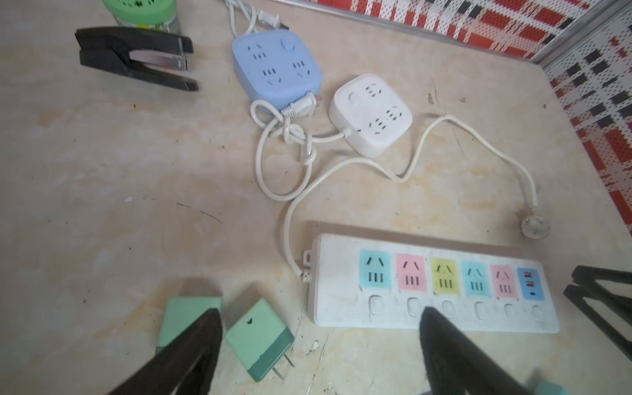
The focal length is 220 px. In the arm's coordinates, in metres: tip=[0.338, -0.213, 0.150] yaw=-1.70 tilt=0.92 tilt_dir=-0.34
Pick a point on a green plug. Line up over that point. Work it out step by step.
Green plug: pixel (257, 338)
Where the gripper would land: (281, 311)
Offset right in the picture ≈ -0.021 m
Offset up in the picture ≈ -0.018 m
Picture right, in the arm's axes = (cos(yaw), sin(yaw)) = (cos(-1.70), sin(-1.70)) = (-0.129, -0.992)
Picture up, in the arm's axes = (-sin(yaw), cos(yaw)) = (0.992, -0.129)
Move = offset right * picture right + offset up * picture up = -0.021 * (-0.129, -0.992) + (-0.018) * (0.992, -0.129) = (-0.015, 0.023) m
Target = tip + move = (0.338, -0.213) + (-0.015, 0.023) = (0.323, -0.190) m
Length of the move = sqrt((-0.015)^2 + 0.023^2) = 0.027 m
Lined up before moving (within 0.02 m)? 0.027 >= 0.02, so no
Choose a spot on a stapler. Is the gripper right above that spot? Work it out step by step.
Stapler: pixel (137, 58)
Where the gripper would land: (281, 311)
Offset right in the picture ≈ -0.172 m
Offset up in the picture ≈ 0.230 m
Picture right, in the arm's axes = (cos(yaw), sin(yaw)) = (cos(-1.70), sin(-1.70)) = (-0.129, -0.992)
Picture up, in the arm's axes = (-sin(yaw), cos(yaw)) = (0.992, -0.129)
Move = offset right * picture right + offset up * picture up = -0.172 * (-0.129, -0.992) + 0.230 * (0.992, -0.129) = (0.250, 0.141) m
Target = tip + move = (0.338, -0.213) + (0.250, 0.141) = (0.588, -0.072) m
Length of the move = sqrt(0.250^2 + 0.141^2) = 0.287 m
Lined up (within 0.02 m)? 0.287 >= 0.02, so no
